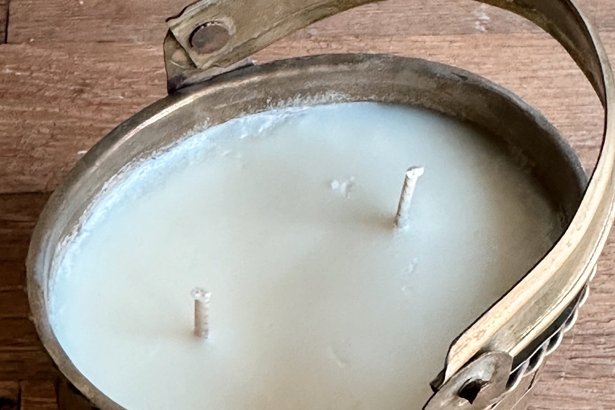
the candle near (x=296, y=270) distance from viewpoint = 0.470 m
